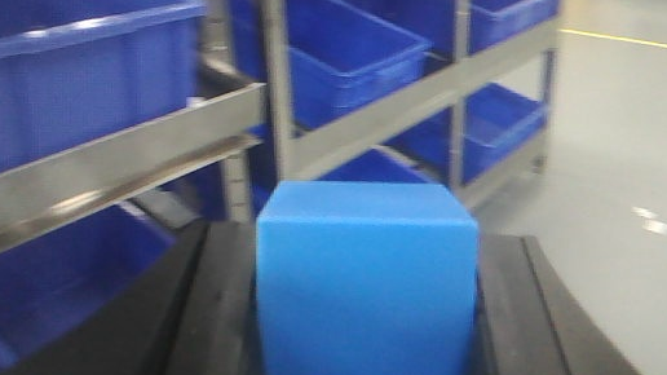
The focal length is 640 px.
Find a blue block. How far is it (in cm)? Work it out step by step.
Pixel: (366, 294)
Endpoints: (259, 304), (474, 306)
Span in the image = √((474 - 259)² + (306 - 304)²) = 215 px
Real span ≈ 3.2 cm
Depth = focal length × real span / span in the image = 640 × 3.2 / 215 = 9.5 cm
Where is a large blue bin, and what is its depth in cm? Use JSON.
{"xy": [493, 107], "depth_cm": 225.2}
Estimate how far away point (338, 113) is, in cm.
133.8
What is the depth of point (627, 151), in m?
2.44
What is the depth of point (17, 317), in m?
1.17
